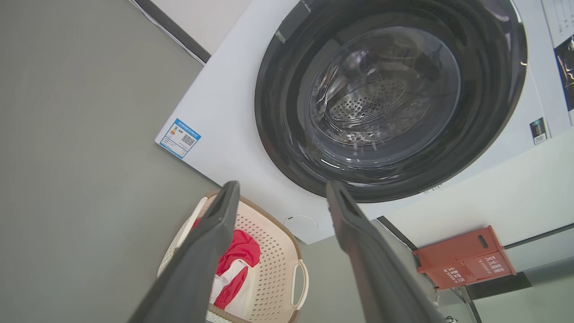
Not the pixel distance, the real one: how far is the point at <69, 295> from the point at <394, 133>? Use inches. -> 26.8 inches
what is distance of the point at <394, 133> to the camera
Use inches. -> 19.6 inches
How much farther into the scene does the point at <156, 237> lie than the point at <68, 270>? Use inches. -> 4.9 inches
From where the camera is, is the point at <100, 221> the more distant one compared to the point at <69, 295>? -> Yes
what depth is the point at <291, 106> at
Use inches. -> 17.9 inches
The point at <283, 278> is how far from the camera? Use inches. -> 20.7 inches
